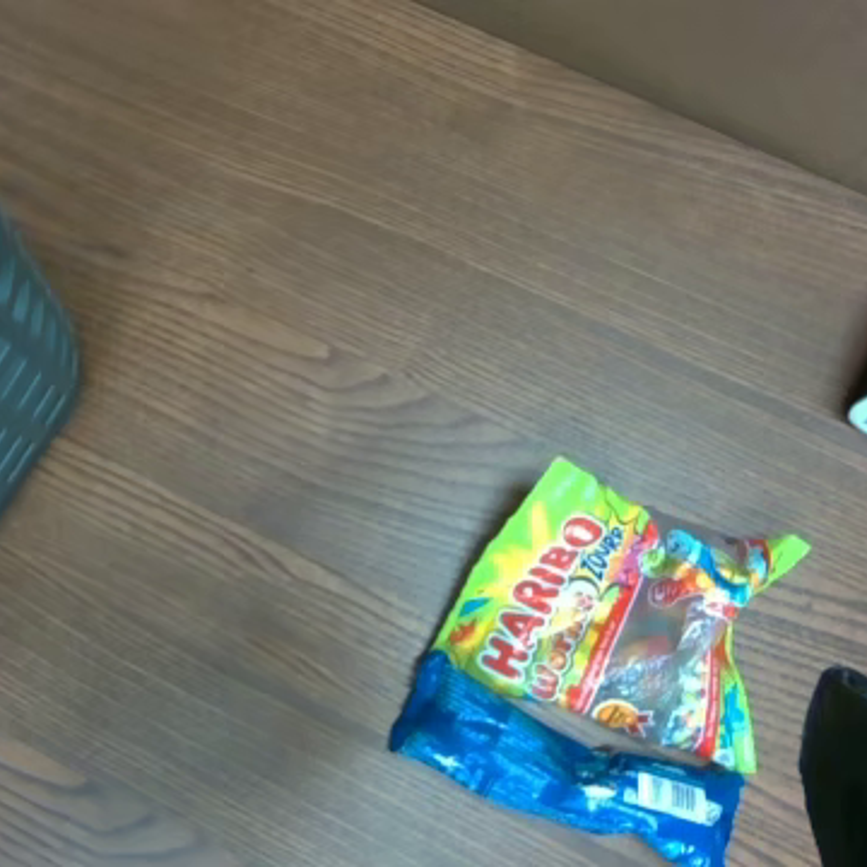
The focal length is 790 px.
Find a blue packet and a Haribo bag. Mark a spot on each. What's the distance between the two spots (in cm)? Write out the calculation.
Blue packet: at (610, 793), depth ≈ 40.0 cm
Haribo bag: at (605, 593), depth ≈ 43.8 cm
Gap in the image plane ≈ 9.6 cm
Depth gap = 43.8 - 40.0 = 3.8 cm
Total distance = √(gap in the image plane² + depth gap²) = √(9.6² + 3.8²) = 10.3 cm
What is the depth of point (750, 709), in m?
0.447
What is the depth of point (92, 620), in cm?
45.0
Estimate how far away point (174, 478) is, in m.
0.468
